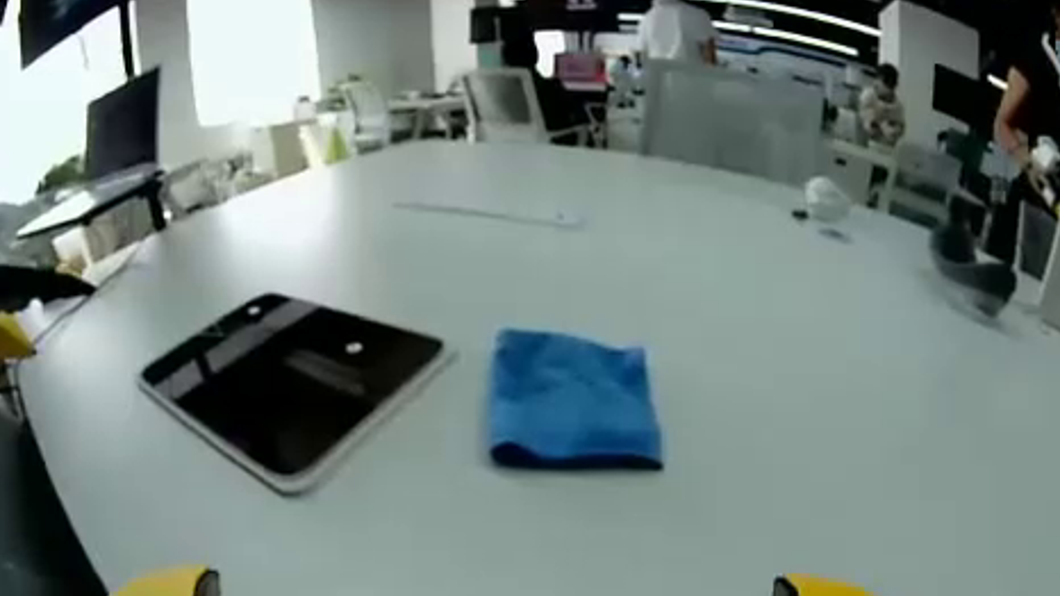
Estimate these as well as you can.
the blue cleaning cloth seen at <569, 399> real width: 3.8 in
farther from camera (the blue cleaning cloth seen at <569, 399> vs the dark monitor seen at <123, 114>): the dark monitor
